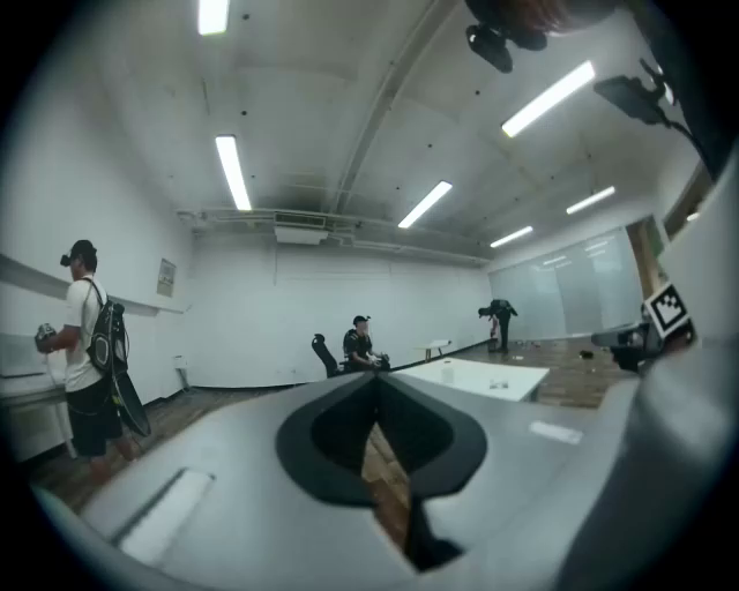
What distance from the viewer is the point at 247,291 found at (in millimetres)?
2627

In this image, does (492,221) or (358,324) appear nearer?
(358,324)

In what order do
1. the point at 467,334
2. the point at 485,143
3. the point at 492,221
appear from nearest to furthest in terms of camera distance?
the point at 485,143, the point at 492,221, the point at 467,334

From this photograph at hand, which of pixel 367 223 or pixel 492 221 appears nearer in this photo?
pixel 367 223

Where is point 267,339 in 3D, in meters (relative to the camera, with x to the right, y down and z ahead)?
(-1.737, 0.830, 2.627)

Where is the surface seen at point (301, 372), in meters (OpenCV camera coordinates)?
(-1.195, 1.417, 2.752)

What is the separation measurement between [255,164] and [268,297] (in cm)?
204.7

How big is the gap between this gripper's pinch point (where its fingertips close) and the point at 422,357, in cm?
404.2

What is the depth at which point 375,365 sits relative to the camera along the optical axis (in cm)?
208.9

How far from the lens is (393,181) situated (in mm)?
2631

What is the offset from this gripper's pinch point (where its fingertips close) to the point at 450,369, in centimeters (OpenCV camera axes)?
(44.4, 39.9, 78.4)

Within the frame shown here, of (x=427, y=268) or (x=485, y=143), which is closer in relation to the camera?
(x=485, y=143)

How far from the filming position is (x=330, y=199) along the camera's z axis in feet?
8.805

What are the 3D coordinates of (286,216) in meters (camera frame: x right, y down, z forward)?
(-1.258, -1.110, 2.361)

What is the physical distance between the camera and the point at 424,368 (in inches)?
46.39

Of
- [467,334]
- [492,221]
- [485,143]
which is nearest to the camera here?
[485,143]

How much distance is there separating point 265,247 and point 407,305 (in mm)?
3072

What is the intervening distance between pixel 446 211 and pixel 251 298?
14.102 ft

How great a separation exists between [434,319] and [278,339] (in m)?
3.342

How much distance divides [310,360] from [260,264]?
1.902 metres

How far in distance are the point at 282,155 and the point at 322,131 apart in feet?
1.978

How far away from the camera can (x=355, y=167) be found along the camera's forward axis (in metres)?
2.168

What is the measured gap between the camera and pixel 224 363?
7.398ft

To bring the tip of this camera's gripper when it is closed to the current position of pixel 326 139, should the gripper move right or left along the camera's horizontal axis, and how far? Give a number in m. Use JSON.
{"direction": "left", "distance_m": 0.531}

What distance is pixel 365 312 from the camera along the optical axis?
3396 mm

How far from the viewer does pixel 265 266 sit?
9.222 ft

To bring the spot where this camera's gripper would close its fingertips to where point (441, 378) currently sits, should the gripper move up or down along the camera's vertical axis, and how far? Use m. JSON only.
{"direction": "down", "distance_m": 0.461}
